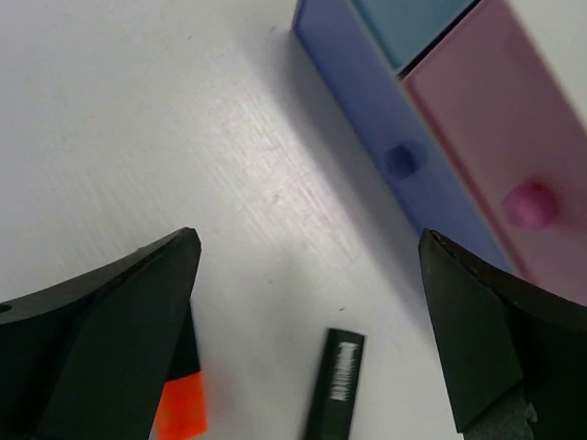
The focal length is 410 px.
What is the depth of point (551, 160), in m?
0.14
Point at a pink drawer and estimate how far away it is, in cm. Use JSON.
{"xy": [567, 225], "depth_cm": 15.0}
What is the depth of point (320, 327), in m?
0.25
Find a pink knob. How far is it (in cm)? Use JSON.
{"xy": [531, 204], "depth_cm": 15.9}
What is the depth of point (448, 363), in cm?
11.8
